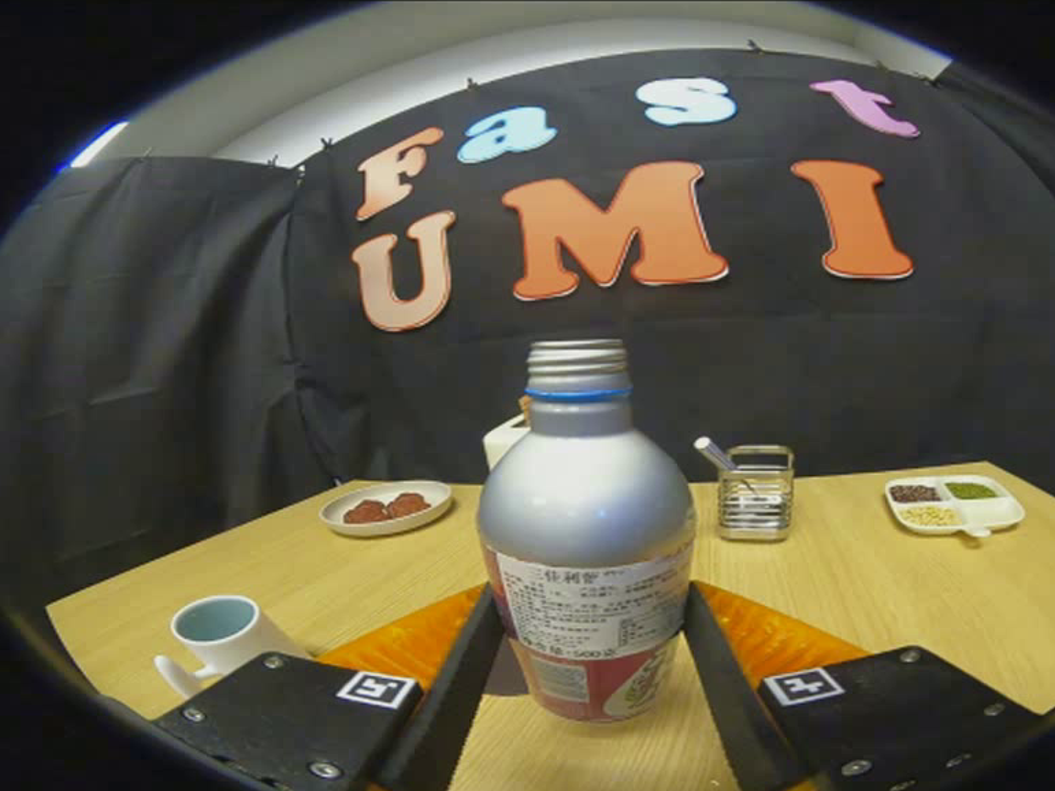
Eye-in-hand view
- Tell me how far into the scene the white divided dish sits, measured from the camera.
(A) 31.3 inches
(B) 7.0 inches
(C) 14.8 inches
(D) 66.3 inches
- (C)
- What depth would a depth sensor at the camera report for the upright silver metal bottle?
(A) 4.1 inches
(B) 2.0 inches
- (A)
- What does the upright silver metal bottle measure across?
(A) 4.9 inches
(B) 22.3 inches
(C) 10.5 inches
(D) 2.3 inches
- (D)
